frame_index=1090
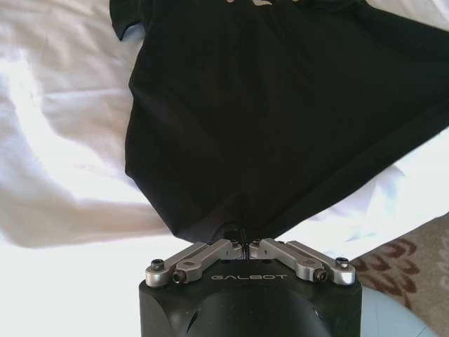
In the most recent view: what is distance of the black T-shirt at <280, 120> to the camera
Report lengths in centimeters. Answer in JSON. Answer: {"value_cm": 35.0}
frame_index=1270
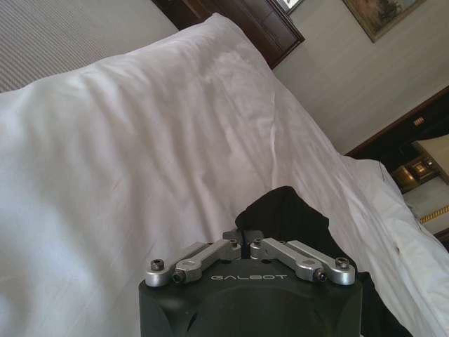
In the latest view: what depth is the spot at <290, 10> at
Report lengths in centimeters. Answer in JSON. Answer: {"value_cm": 287.6}
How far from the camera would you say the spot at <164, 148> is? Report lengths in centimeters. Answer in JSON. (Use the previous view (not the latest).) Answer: {"value_cm": 31.5}
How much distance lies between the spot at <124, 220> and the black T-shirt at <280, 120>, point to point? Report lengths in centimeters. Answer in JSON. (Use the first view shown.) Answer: {"value_cm": 21.8}
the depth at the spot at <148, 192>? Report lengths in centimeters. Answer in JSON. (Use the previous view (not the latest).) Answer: {"value_cm": 28.9}
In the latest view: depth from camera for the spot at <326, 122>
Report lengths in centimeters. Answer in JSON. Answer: {"value_cm": 350.2}
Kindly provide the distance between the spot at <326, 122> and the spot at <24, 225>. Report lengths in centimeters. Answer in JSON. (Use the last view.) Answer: {"value_cm": 368.4}
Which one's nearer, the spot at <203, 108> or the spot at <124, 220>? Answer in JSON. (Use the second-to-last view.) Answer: {"value": "spot at <124, 220>"}
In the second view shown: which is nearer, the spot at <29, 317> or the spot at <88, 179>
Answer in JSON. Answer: {"value": "spot at <29, 317>"}
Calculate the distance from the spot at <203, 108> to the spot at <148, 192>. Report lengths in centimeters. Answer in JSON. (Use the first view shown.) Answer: {"value_cm": 13.0}
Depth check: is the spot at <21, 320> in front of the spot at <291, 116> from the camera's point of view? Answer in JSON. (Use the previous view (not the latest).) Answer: {"value": true}
